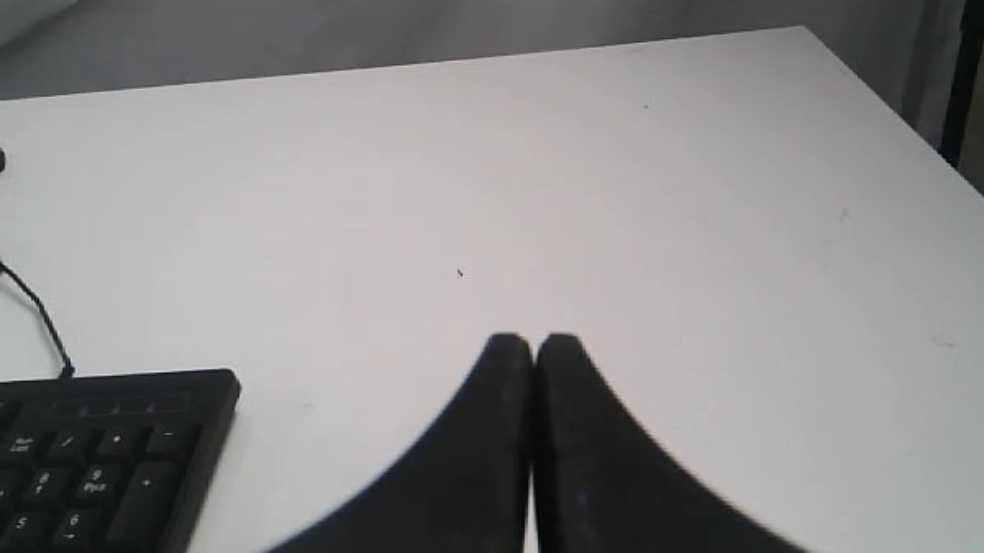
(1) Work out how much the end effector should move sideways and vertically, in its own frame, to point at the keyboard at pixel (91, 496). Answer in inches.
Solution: left 6.1 inches; down 5.0 inches
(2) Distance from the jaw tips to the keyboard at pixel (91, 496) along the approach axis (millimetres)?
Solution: roughly 141 millimetres
